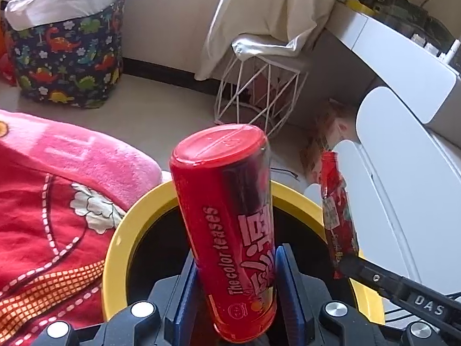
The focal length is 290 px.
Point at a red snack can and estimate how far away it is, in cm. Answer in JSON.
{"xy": [226, 227], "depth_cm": 8.6}
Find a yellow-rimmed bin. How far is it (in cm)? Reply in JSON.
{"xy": [118, 245], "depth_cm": 20.5}
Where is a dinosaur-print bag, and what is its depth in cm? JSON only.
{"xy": [67, 56], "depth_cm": 85.7}
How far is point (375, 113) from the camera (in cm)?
68.1
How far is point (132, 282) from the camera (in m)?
0.207
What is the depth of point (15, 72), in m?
0.895
